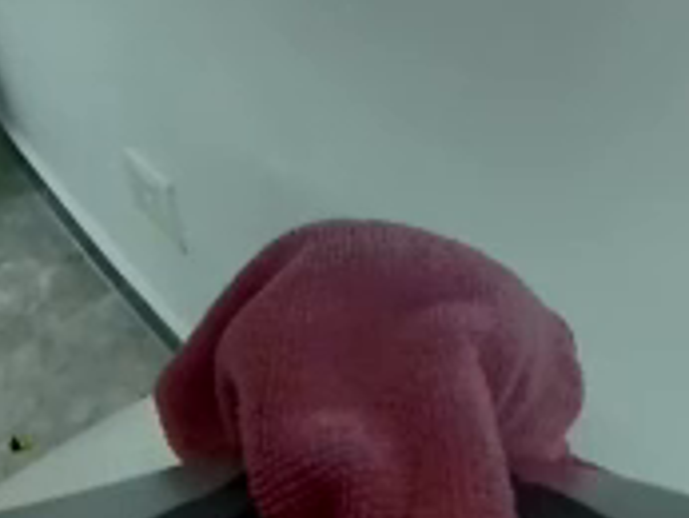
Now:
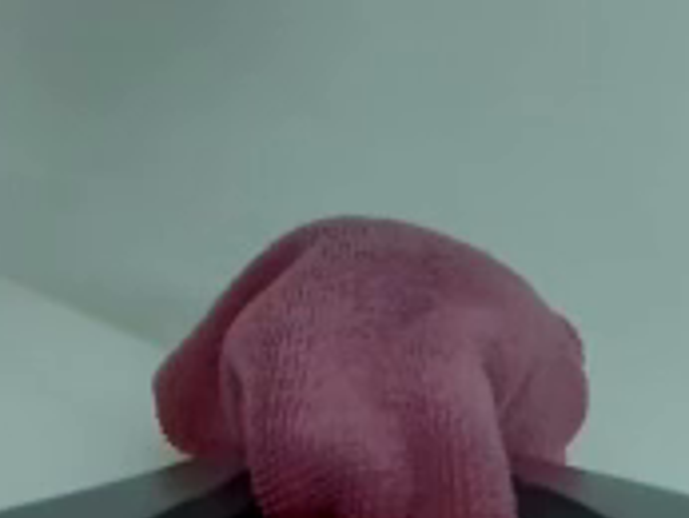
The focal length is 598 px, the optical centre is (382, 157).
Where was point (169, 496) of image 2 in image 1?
on the gripper
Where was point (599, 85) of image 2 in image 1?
out of view
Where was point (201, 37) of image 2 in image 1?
out of view
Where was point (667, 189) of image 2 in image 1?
out of view
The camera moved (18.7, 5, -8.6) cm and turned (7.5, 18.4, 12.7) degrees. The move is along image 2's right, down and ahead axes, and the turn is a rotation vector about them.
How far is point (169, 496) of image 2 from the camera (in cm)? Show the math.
Match in image 1: it moves with the camera, so can't triangulate
Depth by eye ≈ 8.0 cm
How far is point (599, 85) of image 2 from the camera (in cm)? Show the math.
Match in image 1: out of view, so can't triangulate
Depth by eye ≈ 21.2 cm
